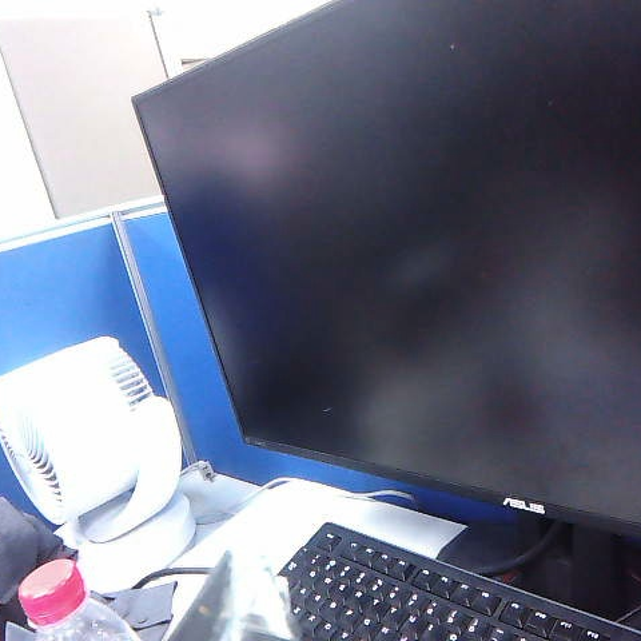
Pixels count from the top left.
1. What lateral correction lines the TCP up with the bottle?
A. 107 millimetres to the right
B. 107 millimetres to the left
B.
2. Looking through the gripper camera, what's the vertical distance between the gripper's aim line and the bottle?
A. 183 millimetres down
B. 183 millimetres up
A.
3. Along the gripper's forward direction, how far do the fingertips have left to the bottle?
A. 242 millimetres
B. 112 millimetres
B.
